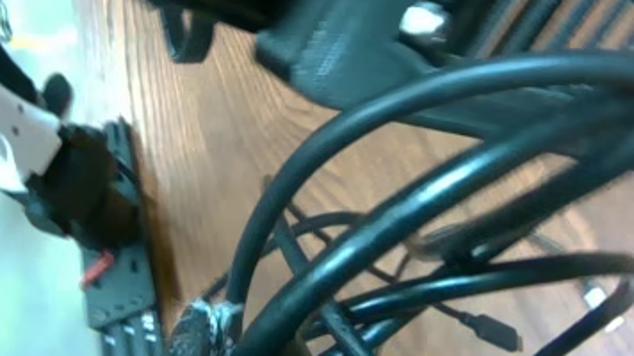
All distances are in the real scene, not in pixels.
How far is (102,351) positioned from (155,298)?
0.219 ft

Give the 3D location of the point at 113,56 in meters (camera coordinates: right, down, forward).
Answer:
(-0.282, -0.168, 0.760)

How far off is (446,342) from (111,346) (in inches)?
11.34

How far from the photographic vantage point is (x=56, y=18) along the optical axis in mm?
2522

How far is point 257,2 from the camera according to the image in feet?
0.32

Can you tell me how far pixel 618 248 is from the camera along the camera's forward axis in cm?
48.5

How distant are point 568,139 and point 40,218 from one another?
0.46m

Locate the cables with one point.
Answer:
(453,287)

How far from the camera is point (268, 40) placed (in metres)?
0.10

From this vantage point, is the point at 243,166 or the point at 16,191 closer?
the point at 16,191

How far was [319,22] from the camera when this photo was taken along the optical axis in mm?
95

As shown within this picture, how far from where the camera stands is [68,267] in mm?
1644

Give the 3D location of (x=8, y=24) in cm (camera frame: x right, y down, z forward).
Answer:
(-150.5, -74.5, 260.5)

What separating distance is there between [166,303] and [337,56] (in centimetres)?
49.8

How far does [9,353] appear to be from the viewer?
1539 millimetres

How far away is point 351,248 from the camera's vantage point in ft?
0.27

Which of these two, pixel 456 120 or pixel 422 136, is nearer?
pixel 456 120

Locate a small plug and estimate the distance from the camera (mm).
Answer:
(492, 333), 472 mm

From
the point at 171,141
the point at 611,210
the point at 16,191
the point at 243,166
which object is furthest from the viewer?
the point at 171,141
